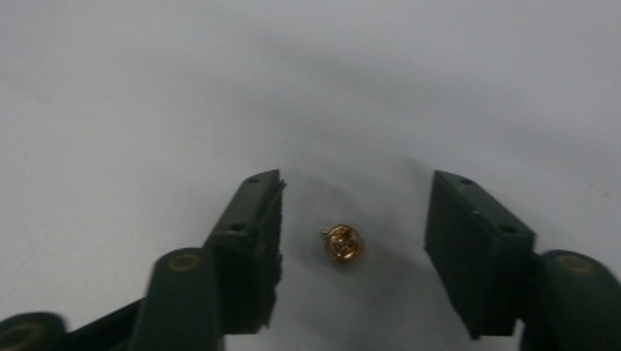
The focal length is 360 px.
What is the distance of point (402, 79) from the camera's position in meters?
0.133

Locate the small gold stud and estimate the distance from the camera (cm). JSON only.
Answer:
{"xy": [342, 242], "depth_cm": 11.7}

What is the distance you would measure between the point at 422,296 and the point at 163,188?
0.306ft

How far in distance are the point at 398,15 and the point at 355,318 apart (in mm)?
112

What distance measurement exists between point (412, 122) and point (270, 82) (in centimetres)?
5.3

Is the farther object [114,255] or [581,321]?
[114,255]

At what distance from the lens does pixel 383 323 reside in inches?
4.42

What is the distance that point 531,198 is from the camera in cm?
12.1

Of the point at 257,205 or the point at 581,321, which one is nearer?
the point at 581,321

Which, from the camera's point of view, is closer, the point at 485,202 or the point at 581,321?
the point at 581,321

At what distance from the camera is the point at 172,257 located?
2.66 inches

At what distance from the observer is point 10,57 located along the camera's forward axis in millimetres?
140

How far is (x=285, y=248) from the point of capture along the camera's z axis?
0.390 feet

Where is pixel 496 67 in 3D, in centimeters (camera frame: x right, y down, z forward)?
(7.0, -4.0, 13.3)

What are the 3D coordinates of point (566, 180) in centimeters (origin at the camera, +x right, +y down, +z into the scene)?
(8.9, 0.2, 12.2)

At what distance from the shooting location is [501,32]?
137 millimetres

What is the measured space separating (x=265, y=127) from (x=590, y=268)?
0.100 metres

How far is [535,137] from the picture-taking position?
0.414 ft
